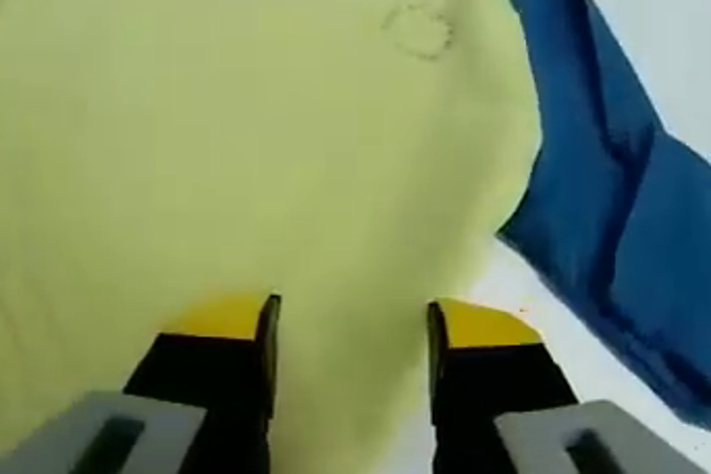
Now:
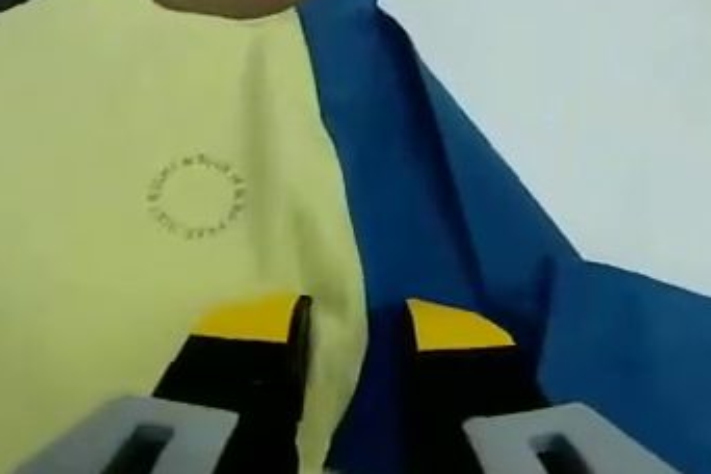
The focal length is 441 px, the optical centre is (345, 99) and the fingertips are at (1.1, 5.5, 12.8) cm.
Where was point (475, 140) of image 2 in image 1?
[612, 42]
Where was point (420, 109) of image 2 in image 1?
[578, 13]
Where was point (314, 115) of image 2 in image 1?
out of view
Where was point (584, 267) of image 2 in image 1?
[669, 142]
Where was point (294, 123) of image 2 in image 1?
[489, 1]
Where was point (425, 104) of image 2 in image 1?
[582, 10]
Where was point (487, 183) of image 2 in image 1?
[618, 73]
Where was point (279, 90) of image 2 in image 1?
out of view
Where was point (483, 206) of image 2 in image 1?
[613, 88]
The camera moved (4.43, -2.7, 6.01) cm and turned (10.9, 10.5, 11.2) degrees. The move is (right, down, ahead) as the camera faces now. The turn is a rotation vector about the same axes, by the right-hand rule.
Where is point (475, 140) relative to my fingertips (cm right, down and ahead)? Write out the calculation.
In image 1: (612, 42)
Lens distortion: too large to triangulate
Depth ≈ 15.5 cm
Right of the camera = (x - centre x) * depth / focal length = (475 - 345) * 15.5 / 441 = 4.6 cm
Down from the camera = (y - centre y) * depth / focal length = (140 - 99) * 15.5 / 441 = 1.4 cm
From the fingertips = (right, down, depth) - fingertips = (4.6, 1.4, 15.5) - (1.1, 5.5, 12.8) = (3.5, -4.1, 2.7) cm
Would the fingertips close on that exact spot? no
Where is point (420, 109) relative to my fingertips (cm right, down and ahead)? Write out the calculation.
In image 1: (578, 13)
Lens distortion: too large to triangulate
Depth ≈ 16.5 cm
Right of the camera = (x - centre x) * depth / focal length = (420 - 345) * 16.5 / 441 = 2.8 cm
Down from the camera = (y - centre y) * depth / focal length = (109 - 99) * 16.5 / 441 = 0.4 cm
From the fingertips = (right, down, depth) - fingertips = (2.8, 0.4, 16.5) - (1.1, 5.5, 12.8) = (1.7, -5.1, 3.7) cm
Would the fingertips close on that exact spot? no
